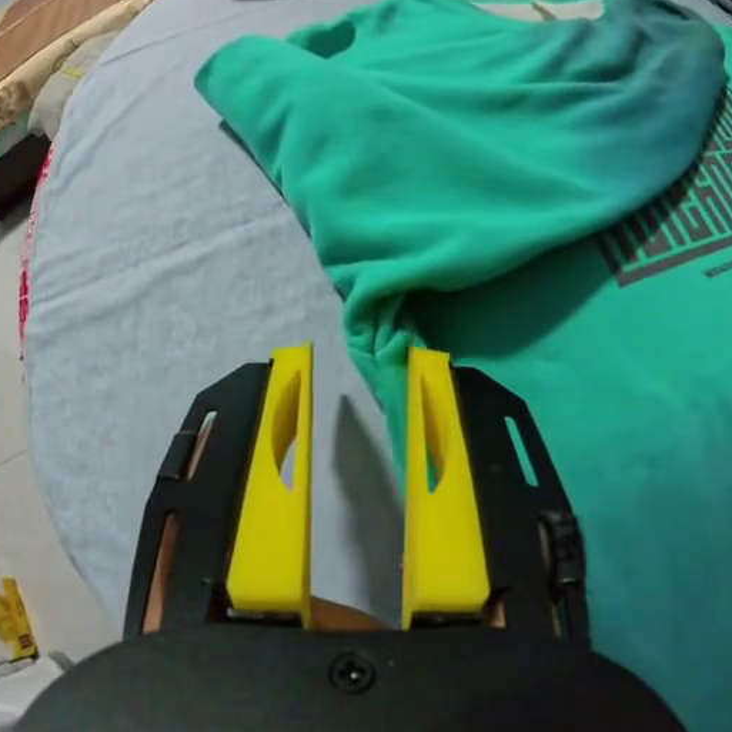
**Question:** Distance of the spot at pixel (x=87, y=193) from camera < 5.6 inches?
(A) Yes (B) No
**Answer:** (B)

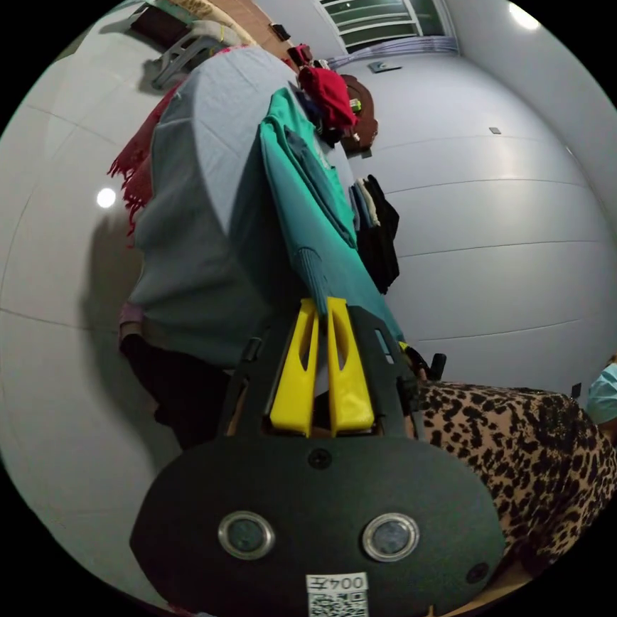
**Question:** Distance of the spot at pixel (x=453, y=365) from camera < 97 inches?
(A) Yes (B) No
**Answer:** (A)

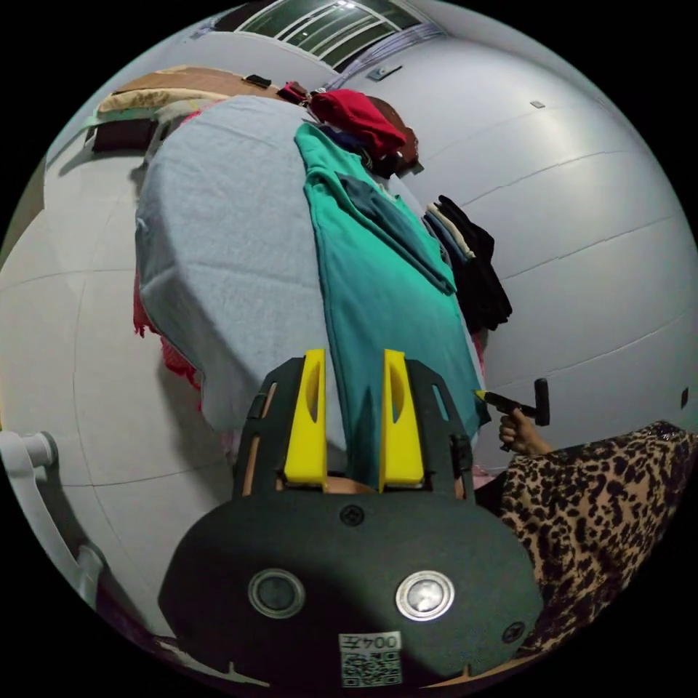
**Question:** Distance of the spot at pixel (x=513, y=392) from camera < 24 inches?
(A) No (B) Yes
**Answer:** (A)

